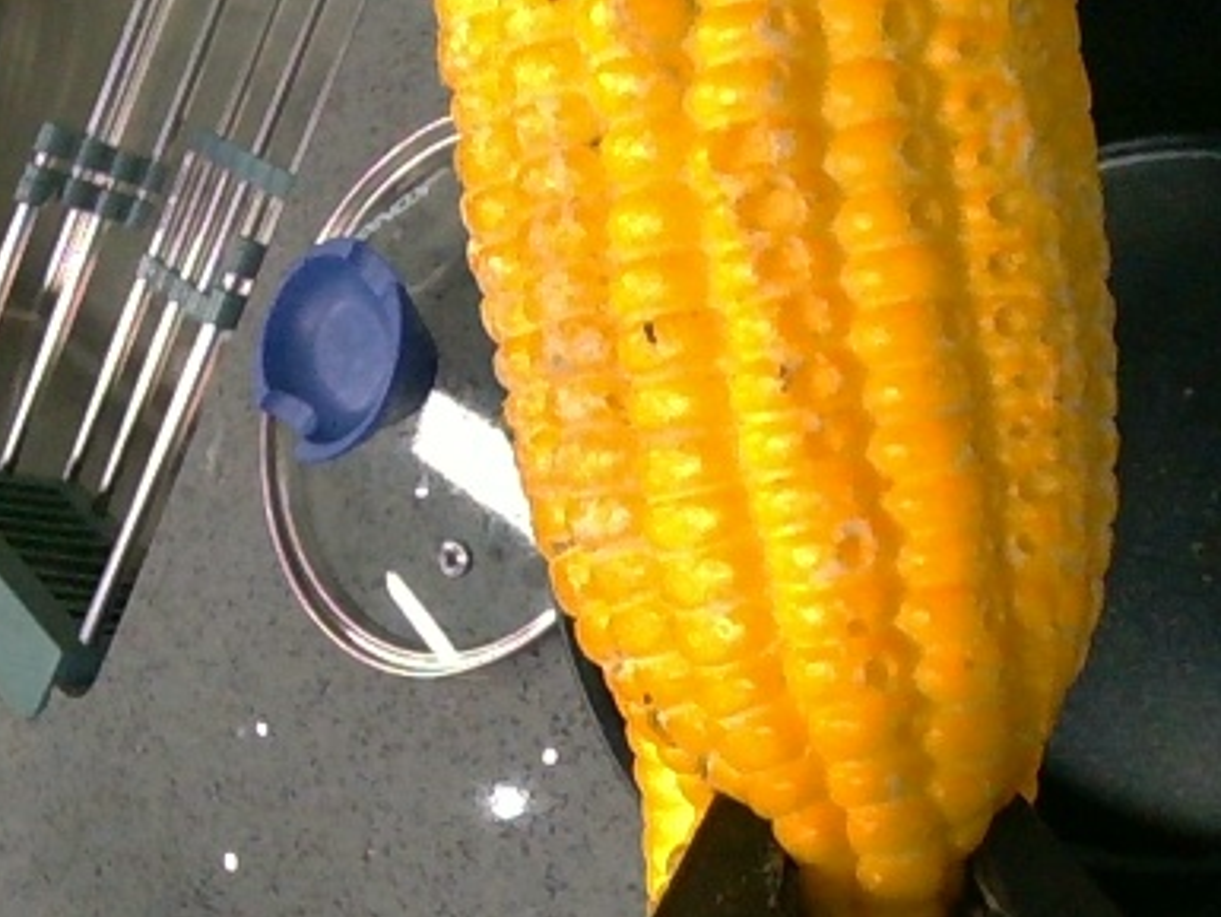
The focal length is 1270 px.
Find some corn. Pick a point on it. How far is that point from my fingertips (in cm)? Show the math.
Where the fingertips would meet: pixel (821, 772), depth ≈ 10.0 cm
Corn: pixel (759, 36), depth ≈ 8.0 cm
Forward = object depth − fingertip depth = 8.0 − 10.0 = -2.0 cm
Right of the fingertips ≈ -0.5 cm
Down from the fingertips ≈ -5.1 cm
Straight-line distance = √(forward² + right² + down²) = √((-2.0)² + (-0.5)² + (-5.1)²) = 5.5 cm
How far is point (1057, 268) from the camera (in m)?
0.09
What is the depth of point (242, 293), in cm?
49.7
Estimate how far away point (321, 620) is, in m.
0.39
